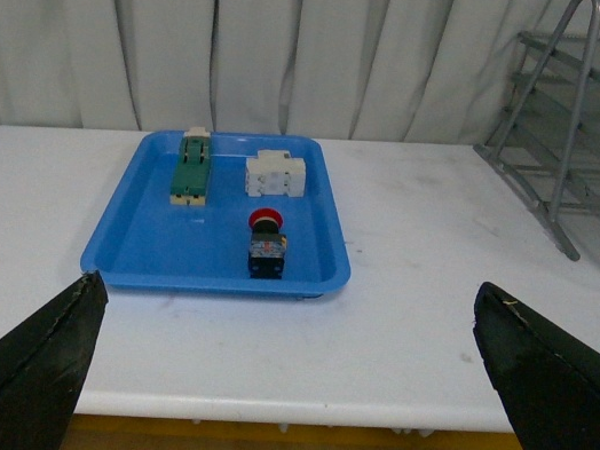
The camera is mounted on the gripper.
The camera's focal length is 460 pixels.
whats the distance gripper tips -> the button
a. 23.0 cm
b. 61.2 cm
c. 37.5 cm
d. 99.9 cm
c. 37.5 cm
Under 50 cm from my fingertips to the blue tray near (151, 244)?
a. No
b. Yes
b. Yes
